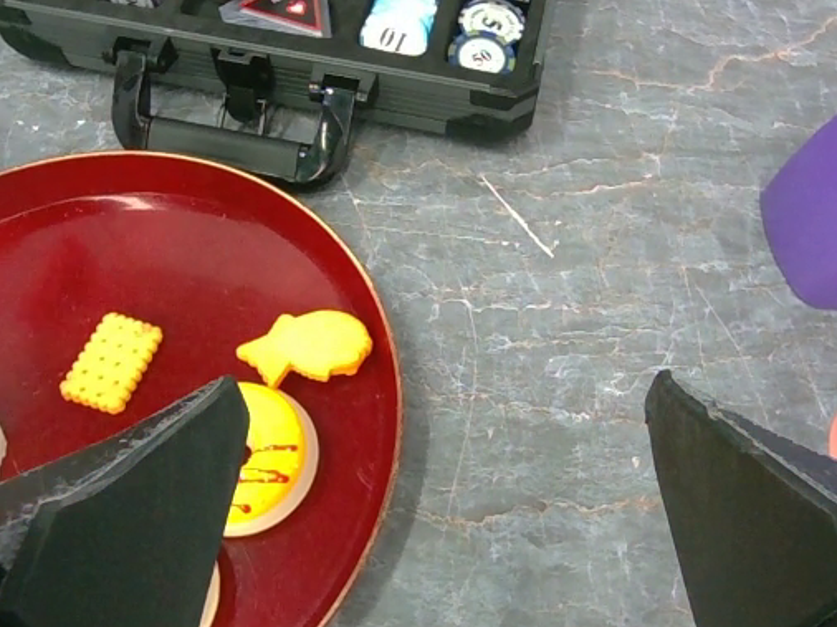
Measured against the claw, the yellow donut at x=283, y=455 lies left.
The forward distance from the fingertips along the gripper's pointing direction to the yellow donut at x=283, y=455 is 66 mm.
